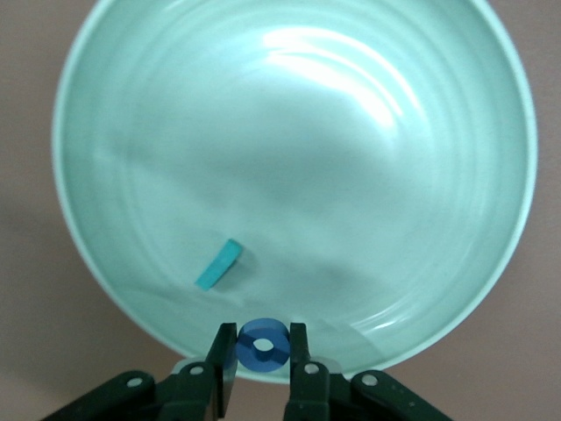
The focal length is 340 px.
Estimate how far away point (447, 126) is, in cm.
14.3
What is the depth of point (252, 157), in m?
0.159
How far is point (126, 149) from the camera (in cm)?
15.8
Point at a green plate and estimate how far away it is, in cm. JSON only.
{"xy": [123, 288], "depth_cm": 17.1}
